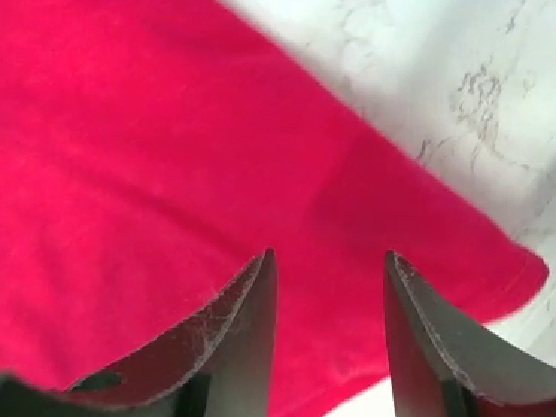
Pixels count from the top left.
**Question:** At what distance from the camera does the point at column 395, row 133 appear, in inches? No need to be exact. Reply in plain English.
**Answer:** The camera is separated from the point at column 395, row 133 by 8in.

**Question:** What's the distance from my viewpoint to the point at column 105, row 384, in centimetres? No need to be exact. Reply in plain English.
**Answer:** Looking through the camera, the point at column 105, row 384 is about 7cm away.

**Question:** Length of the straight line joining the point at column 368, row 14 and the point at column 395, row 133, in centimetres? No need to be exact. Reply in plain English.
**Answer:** The straight-line distance between the point at column 368, row 14 and the point at column 395, row 133 is 4cm.

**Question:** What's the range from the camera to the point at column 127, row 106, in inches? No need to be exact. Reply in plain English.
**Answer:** The point at column 127, row 106 has a depth from the camera of 7in.

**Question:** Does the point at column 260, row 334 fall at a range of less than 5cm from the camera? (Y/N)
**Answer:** N

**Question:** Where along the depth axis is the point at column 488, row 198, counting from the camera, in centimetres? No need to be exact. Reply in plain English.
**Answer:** Seen from the camera, the point at column 488, row 198 lies at a depth of 20cm.

